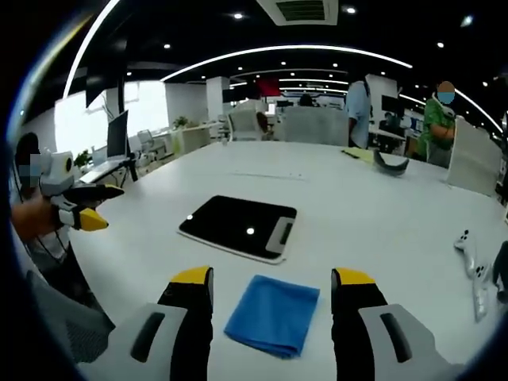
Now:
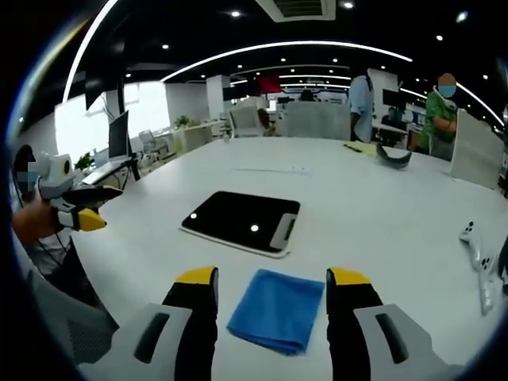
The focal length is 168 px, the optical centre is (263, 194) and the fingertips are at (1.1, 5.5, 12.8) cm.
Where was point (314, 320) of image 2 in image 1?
[309, 325]
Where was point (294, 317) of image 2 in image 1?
[289, 321]
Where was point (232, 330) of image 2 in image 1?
[229, 334]
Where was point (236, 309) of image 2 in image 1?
[233, 314]
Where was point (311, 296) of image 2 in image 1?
[306, 302]
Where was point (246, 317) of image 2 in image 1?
[243, 322]
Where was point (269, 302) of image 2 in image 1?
[265, 307]
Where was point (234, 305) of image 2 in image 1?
[231, 310]
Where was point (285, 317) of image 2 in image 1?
[281, 322]
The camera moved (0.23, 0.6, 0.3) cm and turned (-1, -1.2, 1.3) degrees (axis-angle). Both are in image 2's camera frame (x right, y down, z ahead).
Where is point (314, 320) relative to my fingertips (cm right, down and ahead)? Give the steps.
Same point in image 1: (309, 325)
Lens distortion: too large to triangulate
Depth ≈ 14.4 cm
Right of the camera ≈ 5.8 cm
Down from the camera ≈ 14.2 cm
From the fingertips = (right, down, depth) - fingertips = (5.8, 14.2, 14.4) - (1.1, 5.5, 12.8) = (4.7, 8.7, 1.6) cm
Between the fingers? no
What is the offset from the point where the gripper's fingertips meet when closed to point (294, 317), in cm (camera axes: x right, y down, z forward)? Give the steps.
Same point in image 1: (289, 321)
Lens distortion: too large to triangulate
Depth ≈ 15.0 cm
Right of the camera ≈ 3.4 cm
Down from the camera ≈ 13.8 cm
From the fingertips = (right, down, depth) - fingertips = (3.4, 13.8, 15.0) - (1.1, 5.5, 12.8) = (2.3, 8.3, 2.2) cm
Between the fingers? no
